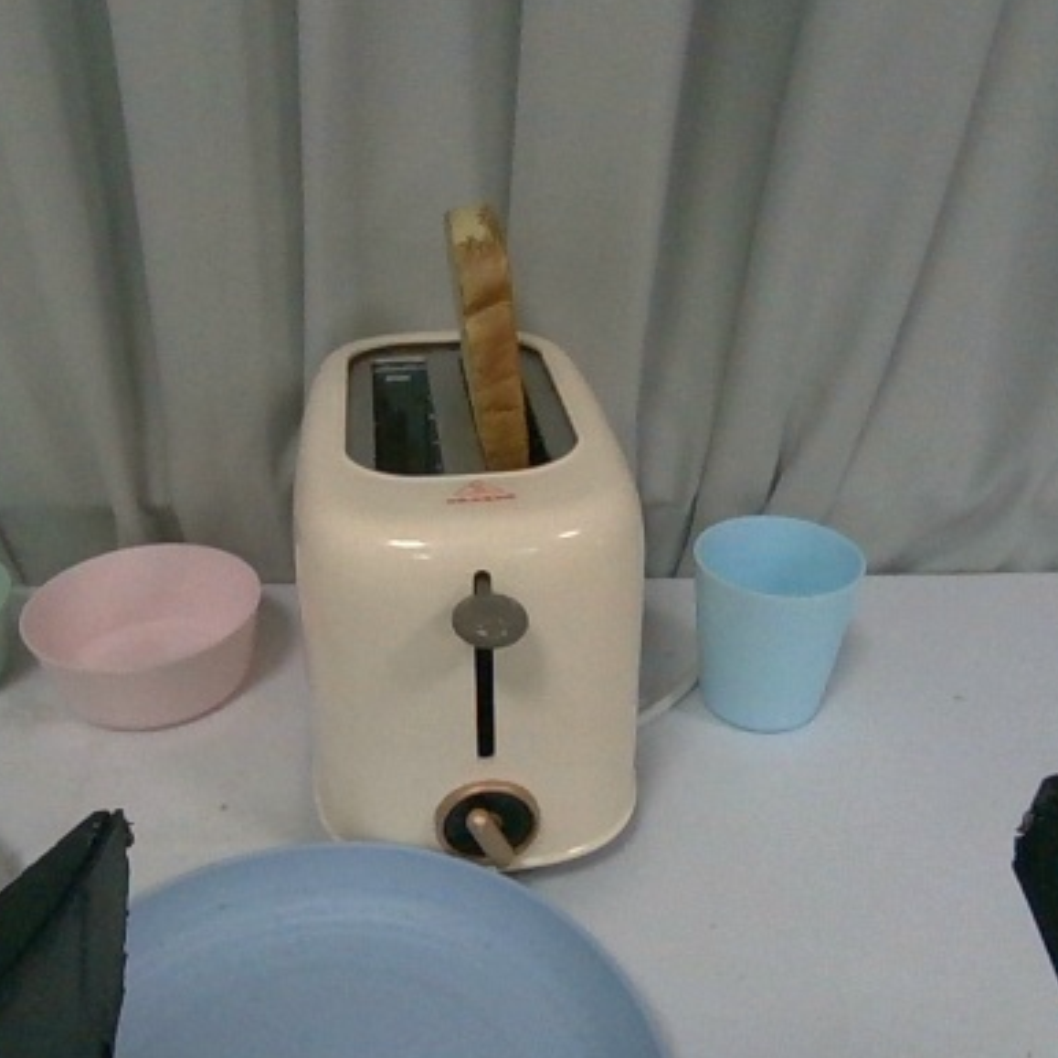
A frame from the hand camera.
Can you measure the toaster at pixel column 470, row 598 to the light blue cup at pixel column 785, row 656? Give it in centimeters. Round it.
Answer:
20
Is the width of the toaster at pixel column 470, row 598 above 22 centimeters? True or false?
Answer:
false
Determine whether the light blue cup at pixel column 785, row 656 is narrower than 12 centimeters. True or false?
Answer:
true
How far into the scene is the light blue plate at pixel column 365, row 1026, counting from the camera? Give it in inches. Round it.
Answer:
15
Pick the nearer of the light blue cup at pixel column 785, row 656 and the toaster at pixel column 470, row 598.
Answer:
toaster
